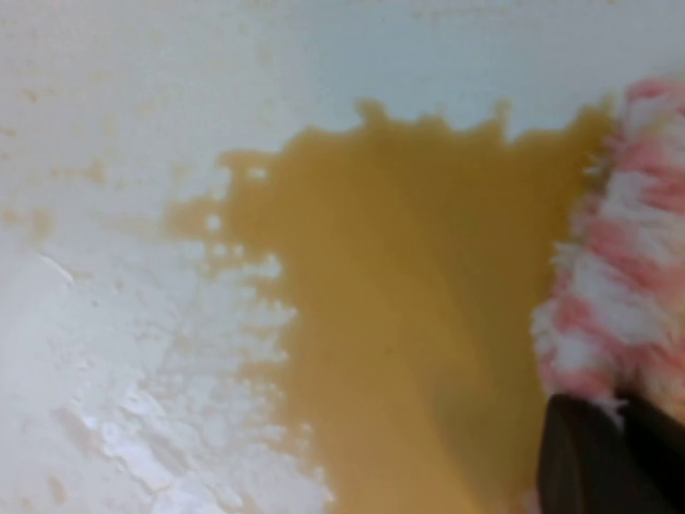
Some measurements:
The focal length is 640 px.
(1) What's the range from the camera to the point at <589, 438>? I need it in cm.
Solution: 9.4 centimetres
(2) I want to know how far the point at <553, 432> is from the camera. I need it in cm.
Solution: 10.8 centimetres
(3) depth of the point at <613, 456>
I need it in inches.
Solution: 3.5 inches
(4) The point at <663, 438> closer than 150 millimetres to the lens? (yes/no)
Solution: yes
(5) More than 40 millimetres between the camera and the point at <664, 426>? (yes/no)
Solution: yes
